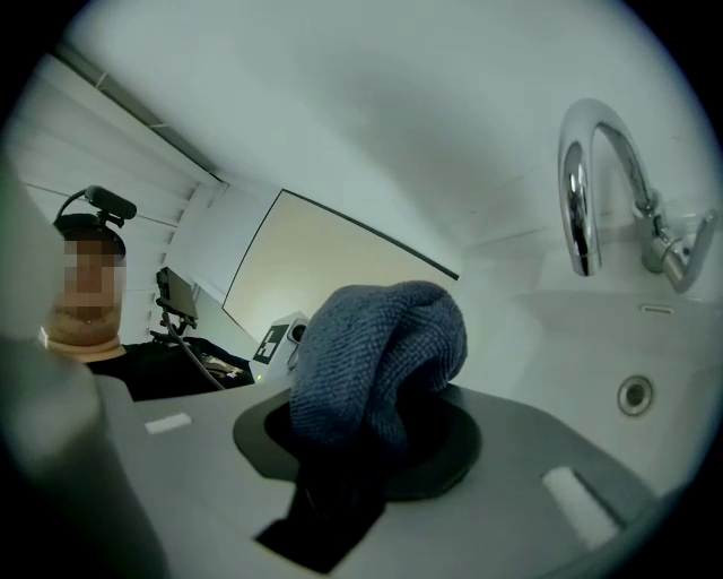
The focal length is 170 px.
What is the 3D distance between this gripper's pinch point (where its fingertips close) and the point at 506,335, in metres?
0.418

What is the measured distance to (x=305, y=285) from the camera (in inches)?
37.67

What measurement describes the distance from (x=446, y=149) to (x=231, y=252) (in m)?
1.733

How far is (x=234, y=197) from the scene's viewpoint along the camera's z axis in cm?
132.9

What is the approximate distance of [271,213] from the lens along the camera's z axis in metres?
1.002

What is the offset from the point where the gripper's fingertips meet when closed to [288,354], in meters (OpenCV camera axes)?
(-0.064, 0.017, 0.054)

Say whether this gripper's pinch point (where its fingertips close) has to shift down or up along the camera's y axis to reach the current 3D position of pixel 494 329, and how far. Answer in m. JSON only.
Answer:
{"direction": "down", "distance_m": 0.051}

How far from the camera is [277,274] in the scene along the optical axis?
992 mm

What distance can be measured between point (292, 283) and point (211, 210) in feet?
4.756

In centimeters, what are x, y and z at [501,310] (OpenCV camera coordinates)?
(34.3, 5.9, 33.8)

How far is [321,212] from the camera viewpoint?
93.5 centimetres

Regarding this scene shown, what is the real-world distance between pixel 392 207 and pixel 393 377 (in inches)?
23.51

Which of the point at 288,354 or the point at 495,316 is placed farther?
the point at 495,316

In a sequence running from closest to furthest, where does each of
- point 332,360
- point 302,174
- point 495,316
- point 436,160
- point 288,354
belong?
point 332,360, point 288,354, point 436,160, point 495,316, point 302,174

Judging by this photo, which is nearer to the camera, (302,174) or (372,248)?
(302,174)

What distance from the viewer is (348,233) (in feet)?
2.970

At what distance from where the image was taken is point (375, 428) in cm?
5.8

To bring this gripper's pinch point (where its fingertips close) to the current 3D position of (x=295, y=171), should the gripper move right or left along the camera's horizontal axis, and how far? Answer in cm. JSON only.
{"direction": "left", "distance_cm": 25.8}

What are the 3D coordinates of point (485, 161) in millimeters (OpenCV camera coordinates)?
(218, -215, 214)

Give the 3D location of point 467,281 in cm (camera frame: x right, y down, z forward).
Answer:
(34.7, -1.6, 49.0)

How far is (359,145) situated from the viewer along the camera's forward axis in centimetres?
34.2

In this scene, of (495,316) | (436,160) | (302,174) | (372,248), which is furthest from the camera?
(372,248)

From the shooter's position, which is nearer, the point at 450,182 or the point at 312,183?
the point at 450,182

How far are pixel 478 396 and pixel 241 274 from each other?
52.47 inches

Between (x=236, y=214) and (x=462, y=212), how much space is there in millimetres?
1752

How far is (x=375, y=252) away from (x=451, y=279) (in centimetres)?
41.4

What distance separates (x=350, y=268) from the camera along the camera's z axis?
905mm
